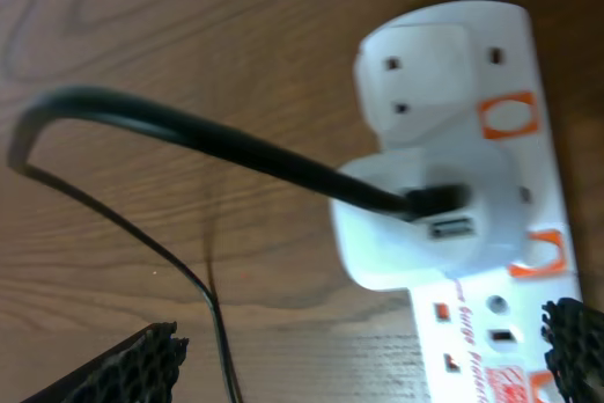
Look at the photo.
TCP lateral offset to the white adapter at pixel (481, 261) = Right by 44 mm.
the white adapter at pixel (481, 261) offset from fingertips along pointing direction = 33 mm.
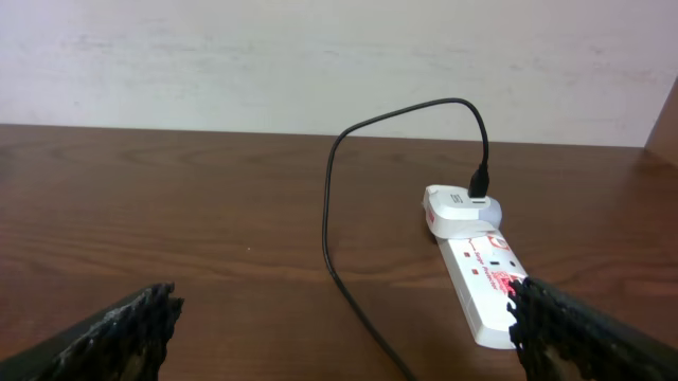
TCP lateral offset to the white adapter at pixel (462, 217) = Right by 122 mm.
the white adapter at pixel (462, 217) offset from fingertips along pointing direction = 221 mm.
